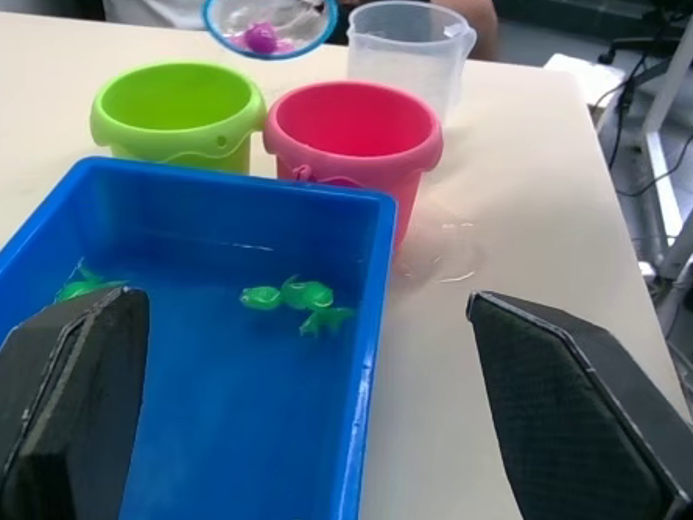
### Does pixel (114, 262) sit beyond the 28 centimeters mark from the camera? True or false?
true

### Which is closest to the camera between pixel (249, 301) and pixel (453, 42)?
Pixel (249, 301) sits closer.

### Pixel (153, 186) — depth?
I'd say 36.8 centimeters.

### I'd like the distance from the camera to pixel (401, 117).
Somewhere near 44.7 centimeters.

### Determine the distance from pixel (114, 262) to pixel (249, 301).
Roughly 9.8 centimeters in a straight line.

